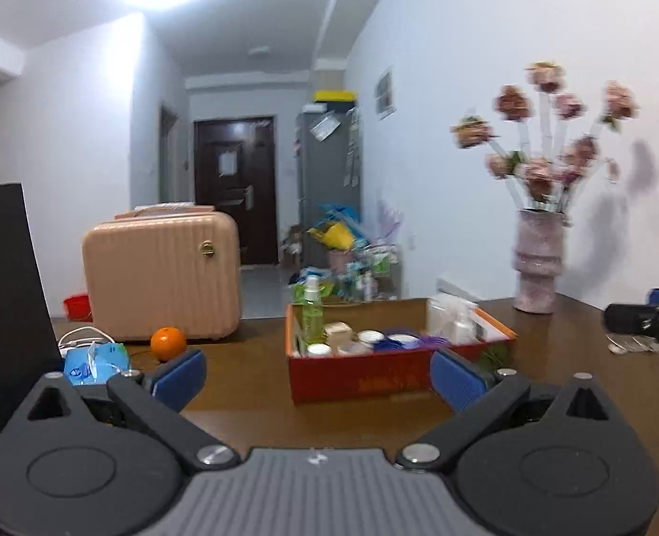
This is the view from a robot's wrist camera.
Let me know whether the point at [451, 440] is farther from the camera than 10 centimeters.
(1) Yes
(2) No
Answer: (2)
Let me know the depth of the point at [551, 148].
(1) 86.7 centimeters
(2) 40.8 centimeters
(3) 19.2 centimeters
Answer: (1)
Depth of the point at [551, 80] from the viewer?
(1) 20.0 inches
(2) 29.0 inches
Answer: (1)
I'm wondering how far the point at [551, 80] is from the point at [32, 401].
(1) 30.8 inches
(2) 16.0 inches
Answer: (1)
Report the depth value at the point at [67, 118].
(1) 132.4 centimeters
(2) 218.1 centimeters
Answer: (2)
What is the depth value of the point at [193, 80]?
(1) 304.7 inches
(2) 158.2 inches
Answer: (2)
